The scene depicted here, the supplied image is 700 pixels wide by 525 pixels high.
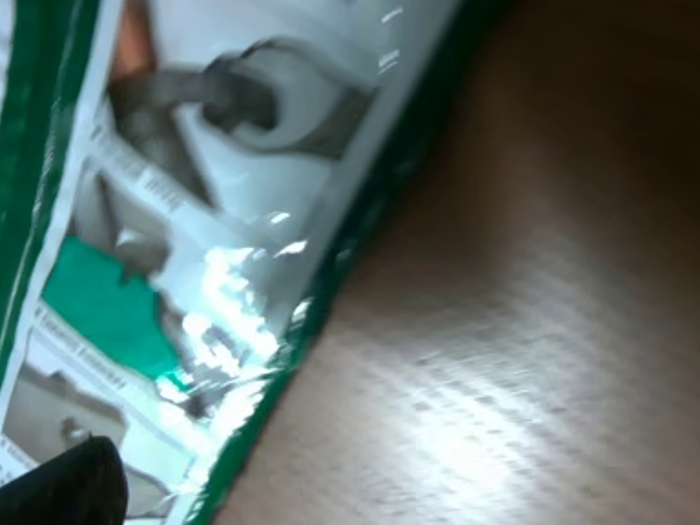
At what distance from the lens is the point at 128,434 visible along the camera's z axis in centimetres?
15.0

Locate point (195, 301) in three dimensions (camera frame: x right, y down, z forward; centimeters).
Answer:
(-3.2, 0.8, 12.9)

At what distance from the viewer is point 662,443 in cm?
9.5

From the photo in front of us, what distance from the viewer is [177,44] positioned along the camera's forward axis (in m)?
0.11

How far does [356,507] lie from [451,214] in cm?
7.3

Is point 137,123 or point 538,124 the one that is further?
point 137,123

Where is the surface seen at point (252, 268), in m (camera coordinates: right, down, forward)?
(-0.019, 0.001, 0.121)

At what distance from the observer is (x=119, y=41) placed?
0.12 metres

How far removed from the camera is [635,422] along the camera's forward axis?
0.10m

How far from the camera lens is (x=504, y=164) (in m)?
0.10

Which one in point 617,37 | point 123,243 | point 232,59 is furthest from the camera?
point 123,243

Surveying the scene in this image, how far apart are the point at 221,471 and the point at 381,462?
42 millimetres

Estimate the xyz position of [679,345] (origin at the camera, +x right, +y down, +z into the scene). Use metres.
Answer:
(0.053, 0.013, 0.090)

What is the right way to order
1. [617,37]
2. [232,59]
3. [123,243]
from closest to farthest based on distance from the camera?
1. [617,37]
2. [232,59]
3. [123,243]

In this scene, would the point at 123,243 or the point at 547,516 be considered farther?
the point at 123,243

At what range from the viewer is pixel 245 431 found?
0.453 feet

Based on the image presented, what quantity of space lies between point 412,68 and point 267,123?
2.9 cm

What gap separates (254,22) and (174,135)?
2.9 cm

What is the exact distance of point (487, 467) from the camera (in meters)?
0.11

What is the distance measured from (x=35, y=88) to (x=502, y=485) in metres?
0.13

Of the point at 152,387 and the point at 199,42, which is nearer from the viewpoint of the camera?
the point at 199,42

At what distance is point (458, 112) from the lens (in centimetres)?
9.8

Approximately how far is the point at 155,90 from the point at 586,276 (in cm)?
8.8
